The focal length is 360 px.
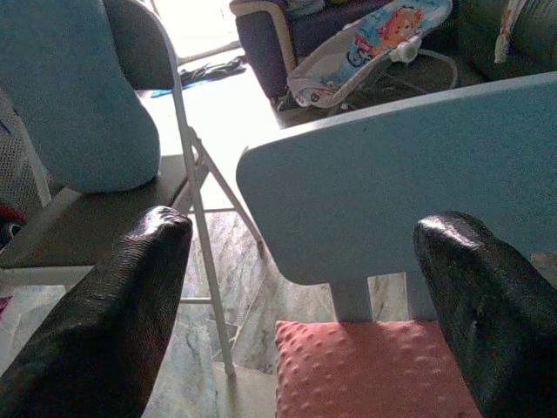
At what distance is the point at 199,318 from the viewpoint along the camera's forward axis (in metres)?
0.955

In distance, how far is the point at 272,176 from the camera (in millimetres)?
342

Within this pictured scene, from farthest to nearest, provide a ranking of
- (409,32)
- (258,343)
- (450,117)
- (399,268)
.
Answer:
(409,32) → (258,343) → (399,268) → (450,117)

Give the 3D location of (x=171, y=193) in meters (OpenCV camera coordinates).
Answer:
(-0.226, -0.027, 0.720)

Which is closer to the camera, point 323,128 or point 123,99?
point 323,128

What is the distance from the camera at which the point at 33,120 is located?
718 mm

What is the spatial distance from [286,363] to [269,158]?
25.8cm

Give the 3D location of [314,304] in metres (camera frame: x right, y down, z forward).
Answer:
(0.082, 0.248, 0.904)

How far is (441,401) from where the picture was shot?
369 mm

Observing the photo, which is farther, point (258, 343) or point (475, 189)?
point (258, 343)

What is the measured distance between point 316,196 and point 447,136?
0.130 m

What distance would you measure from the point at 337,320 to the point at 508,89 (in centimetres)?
31.0

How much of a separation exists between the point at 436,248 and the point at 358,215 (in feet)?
0.893

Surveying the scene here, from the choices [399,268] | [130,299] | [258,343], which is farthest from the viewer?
[258,343]

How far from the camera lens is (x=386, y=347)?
41.1cm

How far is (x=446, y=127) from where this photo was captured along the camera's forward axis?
1.026ft

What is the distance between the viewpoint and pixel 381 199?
348mm

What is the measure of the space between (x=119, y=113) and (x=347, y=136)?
528mm

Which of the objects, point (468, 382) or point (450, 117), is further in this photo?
point (450, 117)

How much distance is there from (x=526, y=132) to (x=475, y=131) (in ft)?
0.142

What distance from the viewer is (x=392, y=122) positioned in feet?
1.030

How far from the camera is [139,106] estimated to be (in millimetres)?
695

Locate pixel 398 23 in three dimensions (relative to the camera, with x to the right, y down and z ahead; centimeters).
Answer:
(43.5, -68.8, 133.1)
